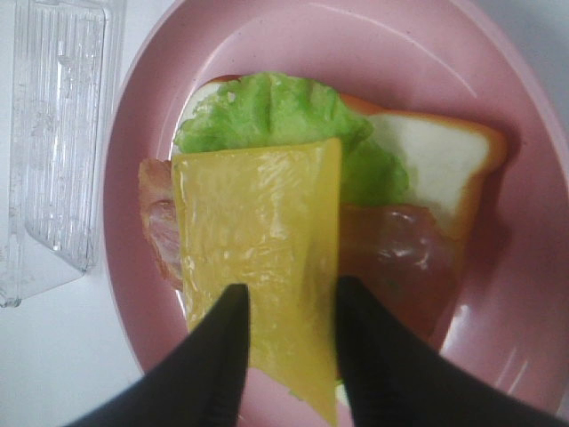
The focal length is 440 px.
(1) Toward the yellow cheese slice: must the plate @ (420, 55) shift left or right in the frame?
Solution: Left
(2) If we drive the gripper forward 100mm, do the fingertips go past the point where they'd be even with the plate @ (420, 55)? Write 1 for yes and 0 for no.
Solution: 1
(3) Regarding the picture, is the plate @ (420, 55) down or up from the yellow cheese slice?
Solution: Up
